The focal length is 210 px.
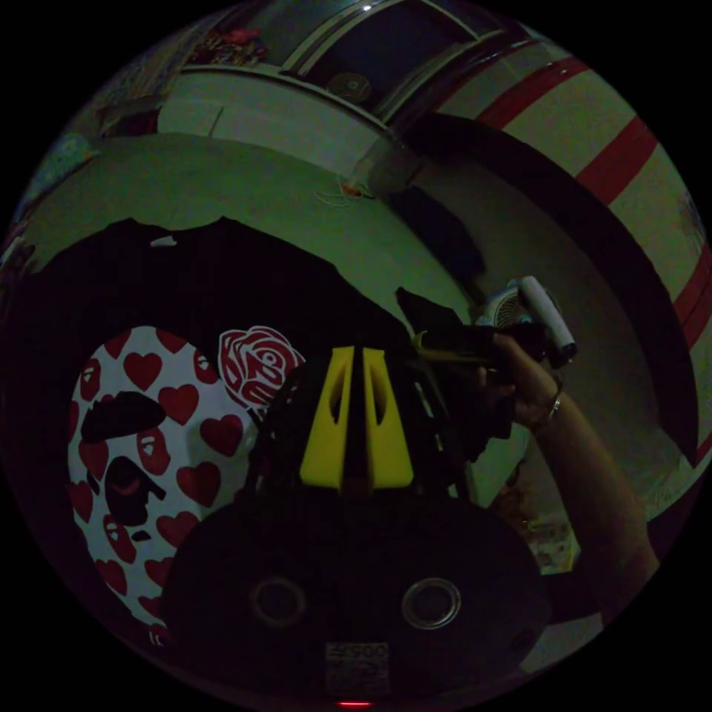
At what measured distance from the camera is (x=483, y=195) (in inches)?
45.47

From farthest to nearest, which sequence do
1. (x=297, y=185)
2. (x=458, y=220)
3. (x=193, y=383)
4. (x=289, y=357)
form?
(x=458, y=220), (x=297, y=185), (x=289, y=357), (x=193, y=383)

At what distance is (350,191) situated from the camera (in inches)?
42.88

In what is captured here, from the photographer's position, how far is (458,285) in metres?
1.216

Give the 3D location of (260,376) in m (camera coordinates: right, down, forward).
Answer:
(-0.148, 0.020, 0.284)

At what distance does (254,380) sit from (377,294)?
0.410 metres

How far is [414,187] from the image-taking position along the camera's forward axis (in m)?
1.478

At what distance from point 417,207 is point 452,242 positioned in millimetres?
457

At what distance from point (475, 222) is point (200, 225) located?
5.787 feet

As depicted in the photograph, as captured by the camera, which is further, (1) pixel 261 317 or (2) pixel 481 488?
(2) pixel 481 488

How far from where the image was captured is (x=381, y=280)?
61.6 cm

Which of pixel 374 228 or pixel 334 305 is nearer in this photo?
pixel 334 305

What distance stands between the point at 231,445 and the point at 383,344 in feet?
1.110

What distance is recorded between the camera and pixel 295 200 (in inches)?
24.70

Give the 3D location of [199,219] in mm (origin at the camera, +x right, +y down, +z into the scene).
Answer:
(-390, -344, 335)

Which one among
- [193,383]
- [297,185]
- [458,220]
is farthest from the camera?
[458,220]

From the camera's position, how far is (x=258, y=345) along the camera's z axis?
11.92 inches

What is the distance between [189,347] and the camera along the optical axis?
238 mm

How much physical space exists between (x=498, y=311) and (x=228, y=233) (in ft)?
3.472

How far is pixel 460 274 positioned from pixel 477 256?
0.244m

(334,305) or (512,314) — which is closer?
(334,305)

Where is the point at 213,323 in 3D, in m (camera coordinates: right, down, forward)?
(-0.231, -0.061, 0.273)

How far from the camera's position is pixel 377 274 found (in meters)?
0.626
